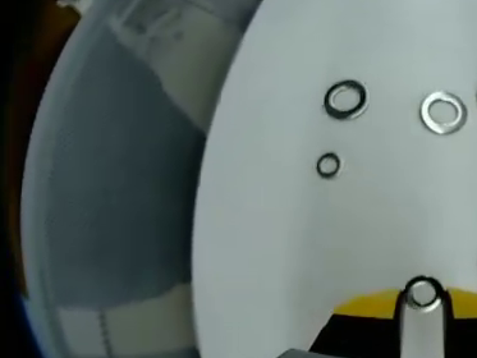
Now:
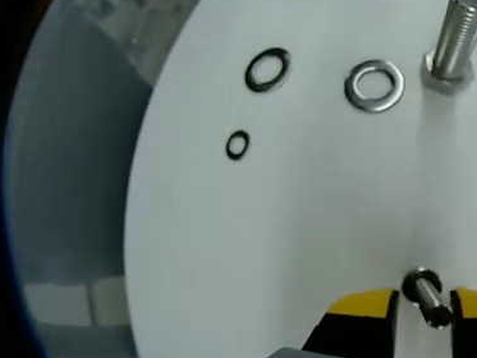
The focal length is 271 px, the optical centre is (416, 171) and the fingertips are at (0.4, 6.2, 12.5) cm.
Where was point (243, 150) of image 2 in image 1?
[335, 169]
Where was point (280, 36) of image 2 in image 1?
[348, 67]
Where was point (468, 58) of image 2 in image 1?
out of view
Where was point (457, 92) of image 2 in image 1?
out of view
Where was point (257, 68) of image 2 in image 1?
[335, 98]
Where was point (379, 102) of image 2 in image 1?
[449, 126]
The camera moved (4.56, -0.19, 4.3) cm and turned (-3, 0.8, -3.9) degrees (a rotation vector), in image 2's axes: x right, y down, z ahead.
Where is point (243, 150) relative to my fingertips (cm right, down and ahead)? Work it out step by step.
In image 1: (335, 169)
Lens distortion: too large to triangulate
Depth: about 14.0 cm
Right of the camera: about -10.5 cm
Down from the camera: about -1.3 cm
From the fingertips = (right, down, depth) - fingertips = (-10.5, -1.3, 14.0) - (0.4, 6.2, 12.5) = (-10.9, -7.5, 1.5) cm
Between the fingers? no
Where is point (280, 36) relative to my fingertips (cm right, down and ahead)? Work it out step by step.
In image 1: (348, 67)
Lens distortion: too large to triangulate
Depth: about 15.9 cm
Right of the camera: about -9.7 cm
Down from the camera: about -9.7 cm
From the fingertips = (right, down, depth) - fingertips = (-9.7, -9.7, 15.9) - (0.4, 6.2, 12.5) = (-10.1, -15.9, 3.4) cm
Between the fingers? no
